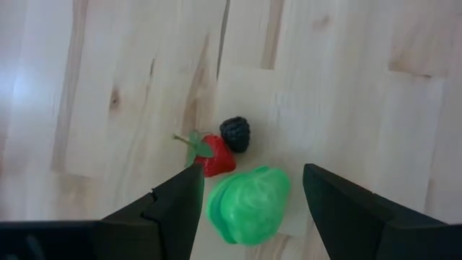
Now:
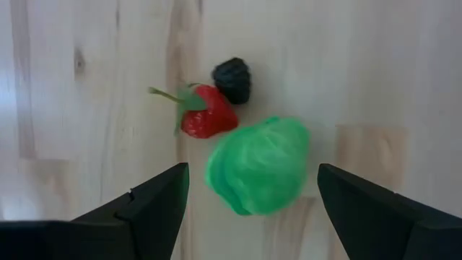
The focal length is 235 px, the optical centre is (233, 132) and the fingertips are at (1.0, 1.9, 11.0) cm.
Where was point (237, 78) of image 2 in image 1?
[239, 134]
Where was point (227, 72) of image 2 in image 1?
[231, 129]
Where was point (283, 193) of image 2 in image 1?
[264, 230]
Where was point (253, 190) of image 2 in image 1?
[241, 223]
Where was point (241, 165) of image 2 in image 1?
[234, 203]
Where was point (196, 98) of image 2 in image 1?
[206, 146]
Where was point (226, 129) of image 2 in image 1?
[226, 171]
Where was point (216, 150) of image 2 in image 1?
[216, 188]
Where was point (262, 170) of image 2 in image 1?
[249, 209]
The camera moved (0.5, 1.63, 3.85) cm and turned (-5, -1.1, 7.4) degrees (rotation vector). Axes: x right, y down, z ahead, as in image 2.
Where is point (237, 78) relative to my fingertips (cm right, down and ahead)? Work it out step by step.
Match in image 1: (239, 134)
Lens distortion: small
Without the rotation = (239, 134) rotated by (5, 1.1, -7.4) degrees = (242, 112)
Shift in y = 112 - 78 = 34 px
Pixels from centre = 112 - 132 = -20 px
Depth = (focal length × move down - pixels from centre × move ahead) / shift = (235 × 1.63 - (-20) × 3.85) / 34 = (383.05 - (-77)) / 34 = 460.05 / 34 = 13.5 cm
Right of the camera = (x - centre x) × depth / focal length = (237 - 233) × 13.5 / 235 = 0.2 cm
Down from the camera = (y - centre y) × depth / focal length = (78 - 132) × 13.5 / 235 = -3.1 cm
Offset = (right, down, depth) - fingertips = (0.2, -3.1, 13.5) - (1.0, 1.9, 11.0) = (-0.8, -5.0, 2.5) cm
Between the fingers? no
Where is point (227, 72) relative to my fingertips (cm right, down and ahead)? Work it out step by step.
Match in image 1: (231, 129)
Lens distortion: small
Without the rotation = (231, 129) rotated by (5, 1.1, -7.4) degrees = (234, 108)
Shift in y = 108 - 72 = 36 px
Pixels from centre = 108 - 132 = -24 px
Depth = (focal length × move down - pixels from centre × move ahead) / shift = (235 × 1.63 - (-24) × 3.85) / 36 = (383.05 - (-92.4)) / 36 = 475.45 / 36 = 13.2 cm
Right of the camera = (x - centre x) × depth / focal length = (227 - 233) × 13.2 / 235 = -0.3 cm
Down from the camera = (y - centre y) × depth / focal length = (72 - 132) × 13.2 / 235 = -3.4 cm
Offset = (right, down, depth) - fingertips = (-0.3, -3.4, 13.2) - (1.0, 1.9, 11.0) = (-1.3, -5.3, 2.2) cm
Between the fingers? no
